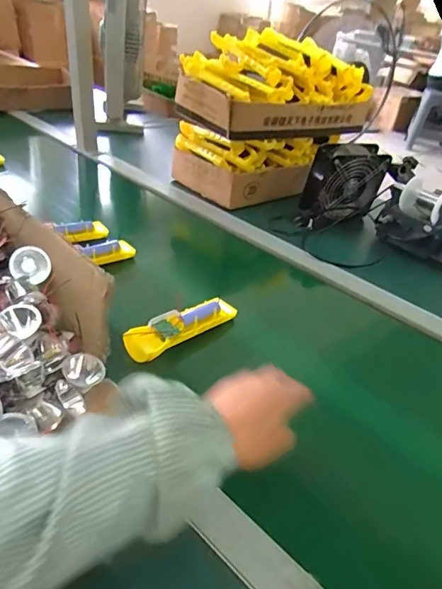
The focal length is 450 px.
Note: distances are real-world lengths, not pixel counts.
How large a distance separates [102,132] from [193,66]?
0.58 meters

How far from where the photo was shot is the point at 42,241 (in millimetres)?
548

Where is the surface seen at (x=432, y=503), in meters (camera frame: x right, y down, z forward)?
(0.236, 0.234, 0.502)

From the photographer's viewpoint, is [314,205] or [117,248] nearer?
[117,248]

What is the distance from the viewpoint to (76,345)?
0.53 m

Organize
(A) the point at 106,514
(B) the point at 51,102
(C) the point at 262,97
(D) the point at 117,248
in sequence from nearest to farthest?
(A) the point at 106,514, (D) the point at 117,248, (C) the point at 262,97, (B) the point at 51,102

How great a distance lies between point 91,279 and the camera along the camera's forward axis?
0.48 m

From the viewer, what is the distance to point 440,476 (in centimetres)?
51.6

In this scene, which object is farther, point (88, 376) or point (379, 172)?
point (379, 172)

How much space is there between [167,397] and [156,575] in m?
0.18

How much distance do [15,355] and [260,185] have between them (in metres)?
0.69

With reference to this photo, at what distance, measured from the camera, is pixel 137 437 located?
0.29 meters

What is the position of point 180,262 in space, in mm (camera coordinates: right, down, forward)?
(-100, -79, 1122)

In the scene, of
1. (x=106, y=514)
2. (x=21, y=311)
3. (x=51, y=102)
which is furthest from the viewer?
(x=51, y=102)

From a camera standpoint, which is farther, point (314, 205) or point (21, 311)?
point (314, 205)

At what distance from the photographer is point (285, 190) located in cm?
104.7

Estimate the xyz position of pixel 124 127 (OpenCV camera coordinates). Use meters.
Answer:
(-0.312, -0.541, 1.452)

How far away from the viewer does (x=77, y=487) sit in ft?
0.86

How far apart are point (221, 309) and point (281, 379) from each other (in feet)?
0.76

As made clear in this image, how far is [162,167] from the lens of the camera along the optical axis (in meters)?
1.45

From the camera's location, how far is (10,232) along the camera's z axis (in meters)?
0.57

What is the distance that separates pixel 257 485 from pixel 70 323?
0.41 m

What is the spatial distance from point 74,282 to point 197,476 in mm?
270
